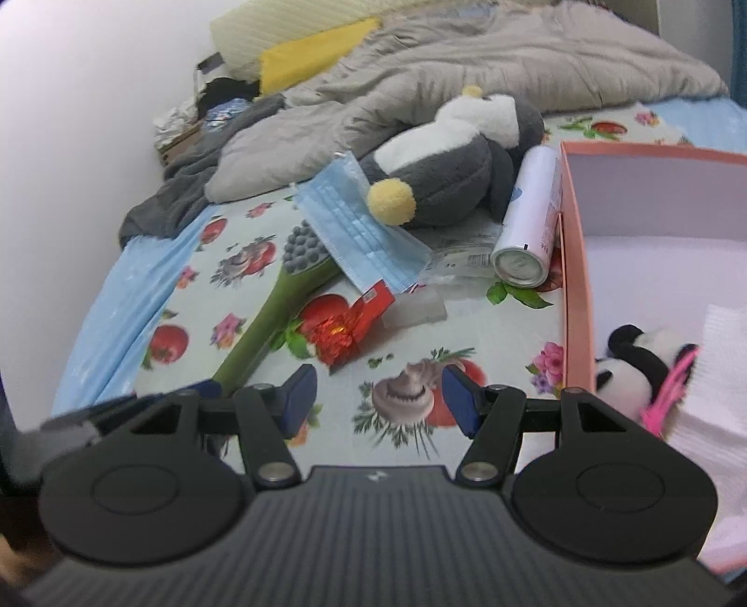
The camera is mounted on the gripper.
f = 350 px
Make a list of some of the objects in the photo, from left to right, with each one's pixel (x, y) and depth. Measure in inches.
- white cloth: [168, 126], 57.7 in
- gray blanket: [181, 197], 30.5 in
- yellow pillow: [284, 66], 54.1 in
- green massage hammer: [307, 265], 15.9 in
- red candy wrapper: [336, 340], 13.4 in
- blue face mask: [368, 251], 15.8 in
- clear plastic package: [424, 305], 13.8 in
- gray penguin plush toy: [434, 173], 13.1 in
- clear plastic package: [462, 251], 13.7 in
- white cylindrical can: [520, 257], 12.1 in
- gray blanket: [566, 56], 18.8 in
- panda plush toy: [639, 363], 7.3 in

